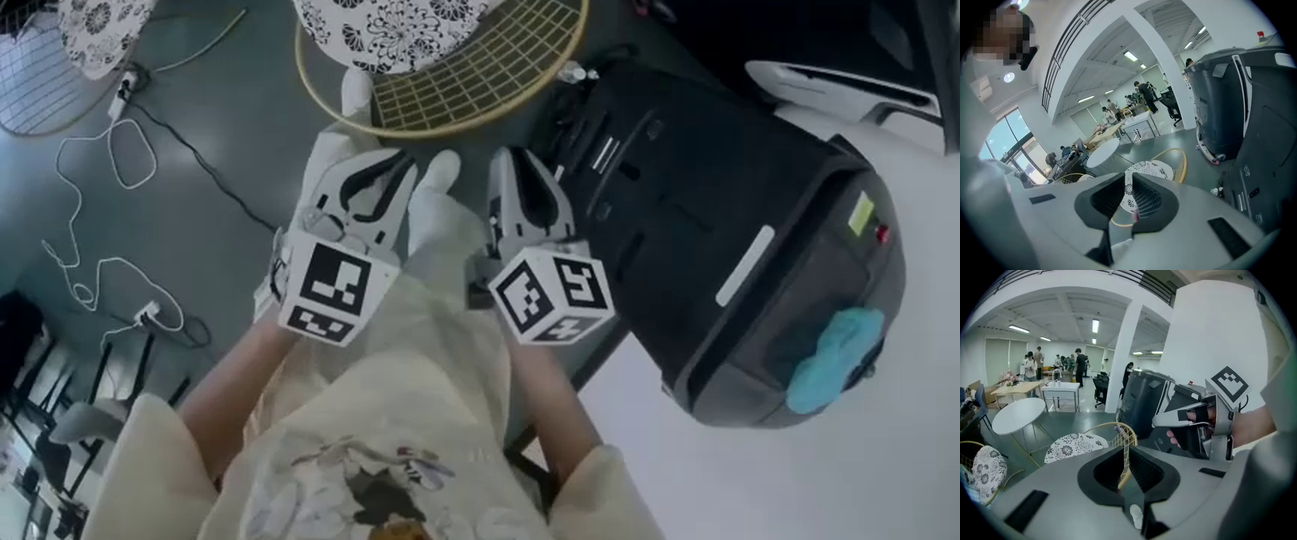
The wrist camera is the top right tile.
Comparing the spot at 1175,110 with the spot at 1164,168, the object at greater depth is the spot at 1175,110.
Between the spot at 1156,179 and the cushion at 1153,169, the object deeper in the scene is the cushion at 1153,169.
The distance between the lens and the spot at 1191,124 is 1.28 meters.
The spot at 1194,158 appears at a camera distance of 0.87 meters.
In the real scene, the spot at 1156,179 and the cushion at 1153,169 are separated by 0.54 meters, point to point.
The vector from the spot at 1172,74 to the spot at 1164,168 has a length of 1.30 meters.
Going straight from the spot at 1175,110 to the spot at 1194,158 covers 1.27 meters.
